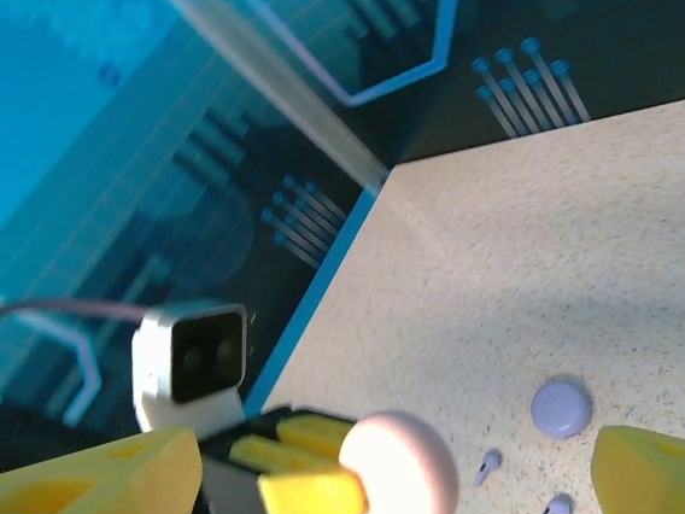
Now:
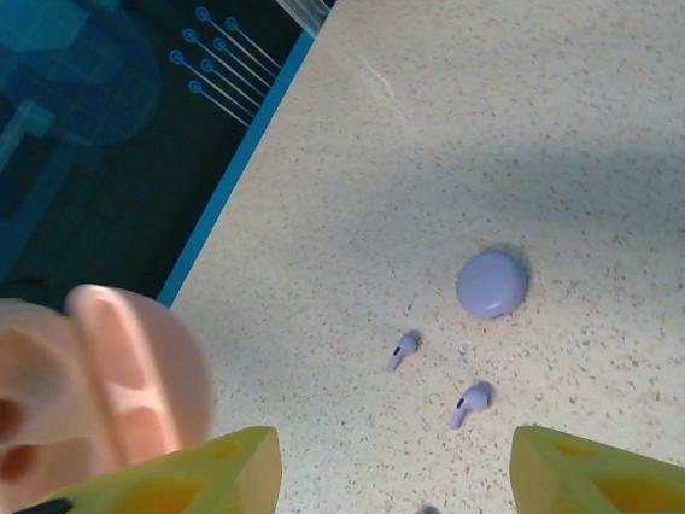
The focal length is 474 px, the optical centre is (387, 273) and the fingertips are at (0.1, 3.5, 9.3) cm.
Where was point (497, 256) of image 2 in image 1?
[563, 385]
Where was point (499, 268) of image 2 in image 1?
[567, 395]
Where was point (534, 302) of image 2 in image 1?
[599, 423]
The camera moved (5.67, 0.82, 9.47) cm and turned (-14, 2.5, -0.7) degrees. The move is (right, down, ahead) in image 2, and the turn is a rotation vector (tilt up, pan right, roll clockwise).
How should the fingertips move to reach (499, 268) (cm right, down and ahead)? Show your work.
In image 1: (567, 395)
Lens distortion: small
Corrected for the turn = (567, 395) rotated by (14, -2.5, 0.7) degrees = (538, 278)
Parallax in x = 538 - 499 = 39 px
Pixels from centre = 538 - 387 = 151 px
Depth = (focal length × move right - pixels from centre × move ahead) / parallax = (474 × 5.67 - 151 × 9.47) / 39 = (2687.58 - 1429.97) / 39 = 1257.61 / 39 = 32.2 cm
Right of the camera = (x - centre x) × depth / focal length = (499 - 387) × 32.2 / 474 = 7.6 cm
Down from the camera = (y - centre y) × depth / focal length = (268 - 273) × 32.2 / 474 = -0.3 cm
From the fingertips = (right, down, depth) - fingertips = (7.6, -0.3, 32.2) - (0.1, 3.5, 9.3) = (7.5, -3.8, 22.9) cm
Between the fingers? no
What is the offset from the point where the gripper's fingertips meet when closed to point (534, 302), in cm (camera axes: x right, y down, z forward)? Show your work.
In image 1: (599, 423)
Lens distortion: small
Corrected for the turn = (599, 423) rotated by (14, -2.5, 0.7) degrees = (565, 303)
Parallax in x = 565 - 534 = 31 px
Pixels from centre = 565 - 387 = 178 px
Depth = (focal length × move right - pixels from centre × move ahead) / parallax = (474 × 5.67 - 178 × 9.47) / 31 = (2687.58 - 1685.66) / 31 = 1001.92 / 31 = 32.3 cm
Right of the camera = (x - centre x) × depth / focal length = (534 - 387) × 32.3 / 474 = 10.0 cm
Down from the camera = (y - centre y) × depth / focal length = (302 - 273) × 32.3 / 474 = 2.0 cm
From the fingertips = (right, down, depth) - fingertips = (10.0, 2.0, 32.3) - (0.1, 3.5, 9.3) = (9.9, -1.5, 23.0) cm
Between the fingers? no
